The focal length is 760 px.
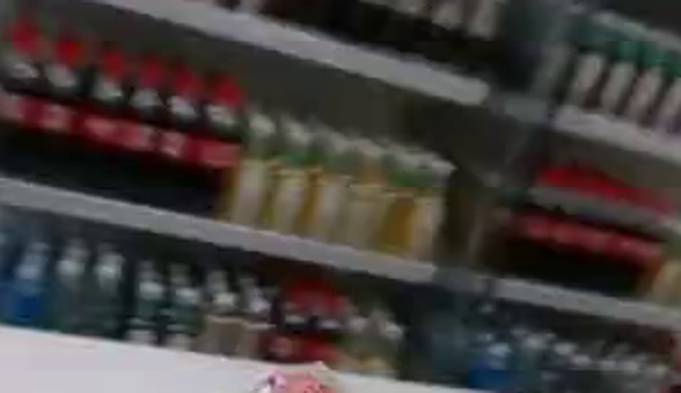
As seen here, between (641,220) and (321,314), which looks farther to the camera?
(641,220)

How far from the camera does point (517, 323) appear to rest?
5.819ft

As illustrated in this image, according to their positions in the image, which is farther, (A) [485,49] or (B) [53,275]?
(A) [485,49]

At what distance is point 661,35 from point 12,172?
50.65 inches

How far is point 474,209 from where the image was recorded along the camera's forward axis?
4.850 ft

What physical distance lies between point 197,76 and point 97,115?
23.3 centimetres

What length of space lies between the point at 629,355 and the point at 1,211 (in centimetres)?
147.5

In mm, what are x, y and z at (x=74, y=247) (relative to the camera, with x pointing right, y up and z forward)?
(-504, -95, 1378)

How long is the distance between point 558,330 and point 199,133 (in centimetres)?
101.6

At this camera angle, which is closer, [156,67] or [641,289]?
[156,67]

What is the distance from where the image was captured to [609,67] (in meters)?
1.62

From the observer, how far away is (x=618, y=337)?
1955 mm

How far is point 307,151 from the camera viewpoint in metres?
1.42

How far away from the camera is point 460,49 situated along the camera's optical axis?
151.2cm

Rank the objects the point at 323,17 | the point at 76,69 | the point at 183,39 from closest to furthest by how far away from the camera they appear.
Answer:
the point at 76,69
the point at 323,17
the point at 183,39

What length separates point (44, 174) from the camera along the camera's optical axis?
49.88 inches

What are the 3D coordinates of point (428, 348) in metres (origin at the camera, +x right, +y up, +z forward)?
(0.173, -0.307, 1.524)

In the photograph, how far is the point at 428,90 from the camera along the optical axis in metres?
1.46

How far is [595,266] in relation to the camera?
1728 mm

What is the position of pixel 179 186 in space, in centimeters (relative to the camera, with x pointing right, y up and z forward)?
(-29.9, 1.9, 137.7)

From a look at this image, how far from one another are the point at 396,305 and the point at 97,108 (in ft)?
2.49

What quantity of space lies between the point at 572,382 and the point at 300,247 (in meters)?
0.76

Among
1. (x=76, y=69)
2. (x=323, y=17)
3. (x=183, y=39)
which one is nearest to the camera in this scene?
(x=76, y=69)
